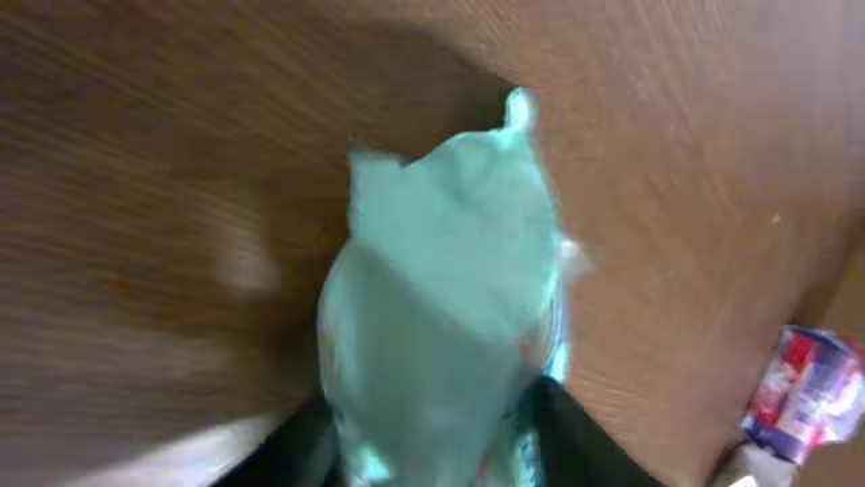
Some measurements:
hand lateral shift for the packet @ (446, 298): 0.4 centimetres right
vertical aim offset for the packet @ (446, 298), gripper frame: 2.8 centimetres up
